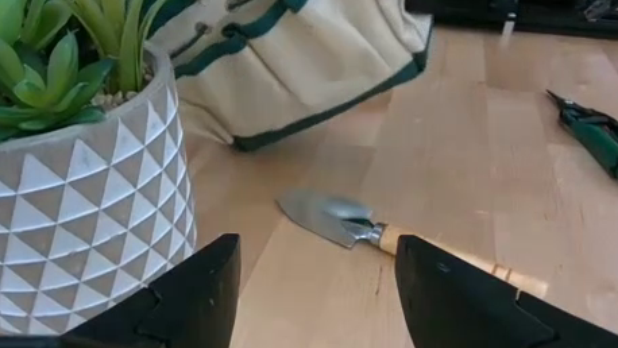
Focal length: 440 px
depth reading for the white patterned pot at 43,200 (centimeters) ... 16.0
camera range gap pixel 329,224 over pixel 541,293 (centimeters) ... 4.2
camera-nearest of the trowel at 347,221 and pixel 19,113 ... pixel 19,113
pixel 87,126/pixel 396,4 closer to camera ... pixel 87,126
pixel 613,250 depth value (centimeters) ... 29.4
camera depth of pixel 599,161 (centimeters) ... 37.2
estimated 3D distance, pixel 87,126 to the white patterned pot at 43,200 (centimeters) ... 3.3
